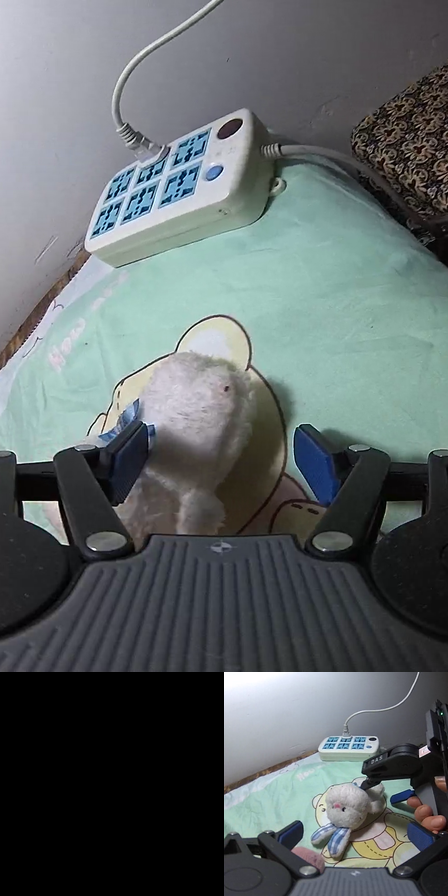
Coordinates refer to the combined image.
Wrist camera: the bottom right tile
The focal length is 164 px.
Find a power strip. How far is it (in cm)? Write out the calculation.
Pixel: (349, 746)
Edge pixels: (318, 747), (379, 748)
Size in the image = sqrt((379 - 318)^2 + (748 - 747)^2) = 61 px
Actual size: about 17.3 cm
Distance = focal length * actual size / size in the image = 164 * 17.3 / 61 = 46.5 cm
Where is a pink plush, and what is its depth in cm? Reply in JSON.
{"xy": [308, 856], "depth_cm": 18.8}
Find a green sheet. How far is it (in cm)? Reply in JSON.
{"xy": [248, 810], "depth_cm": 32.2}
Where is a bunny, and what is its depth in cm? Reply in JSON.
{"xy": [349, 805], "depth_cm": 24.8}
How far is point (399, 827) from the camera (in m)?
0.28
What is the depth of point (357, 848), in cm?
25.8
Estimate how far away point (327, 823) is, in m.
0.30
